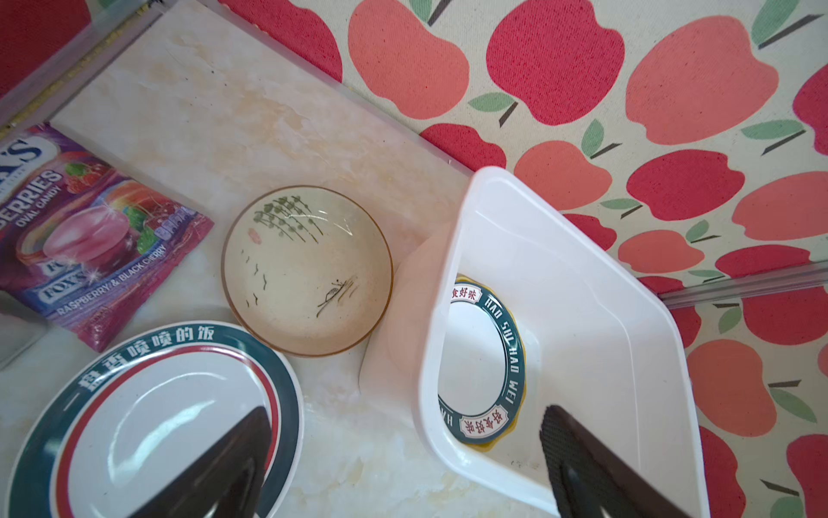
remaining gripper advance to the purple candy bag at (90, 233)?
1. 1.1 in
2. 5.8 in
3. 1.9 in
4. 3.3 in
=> 2
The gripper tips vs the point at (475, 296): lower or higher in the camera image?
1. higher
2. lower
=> 2
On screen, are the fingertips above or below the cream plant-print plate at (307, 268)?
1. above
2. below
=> 2
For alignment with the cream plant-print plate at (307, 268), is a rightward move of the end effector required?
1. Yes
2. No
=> 2
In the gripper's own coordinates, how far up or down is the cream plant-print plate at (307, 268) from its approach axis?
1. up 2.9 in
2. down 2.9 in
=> 2
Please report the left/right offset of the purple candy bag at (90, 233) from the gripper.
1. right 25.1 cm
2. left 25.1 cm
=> 2
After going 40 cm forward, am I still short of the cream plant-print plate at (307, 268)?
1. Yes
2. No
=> 2
